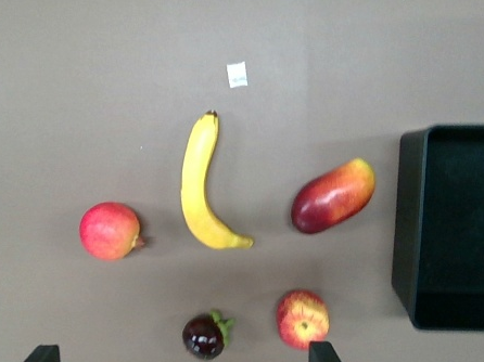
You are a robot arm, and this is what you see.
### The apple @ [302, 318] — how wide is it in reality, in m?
0.068

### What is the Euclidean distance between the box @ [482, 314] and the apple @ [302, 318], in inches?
8.6

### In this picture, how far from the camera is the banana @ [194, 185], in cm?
55.5

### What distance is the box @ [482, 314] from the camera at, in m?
0.512

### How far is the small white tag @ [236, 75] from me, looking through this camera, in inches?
21.8

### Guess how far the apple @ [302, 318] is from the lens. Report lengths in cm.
53.9

